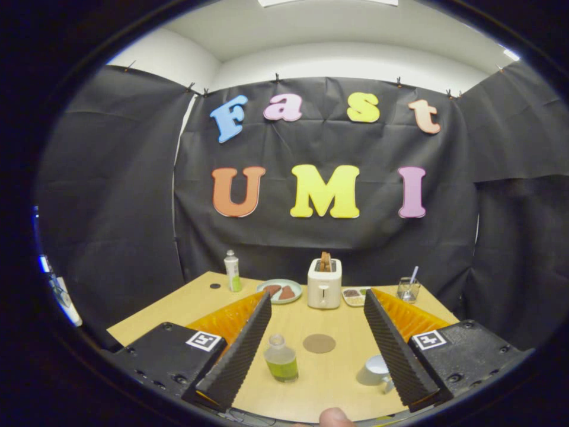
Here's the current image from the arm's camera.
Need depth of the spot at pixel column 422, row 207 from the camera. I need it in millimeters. 783
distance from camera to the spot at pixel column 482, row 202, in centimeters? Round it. 61
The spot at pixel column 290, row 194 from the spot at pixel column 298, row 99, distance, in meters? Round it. 0.64
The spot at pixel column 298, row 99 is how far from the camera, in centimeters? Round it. 90
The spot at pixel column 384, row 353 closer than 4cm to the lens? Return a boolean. False
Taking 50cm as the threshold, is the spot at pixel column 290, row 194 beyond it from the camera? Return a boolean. True
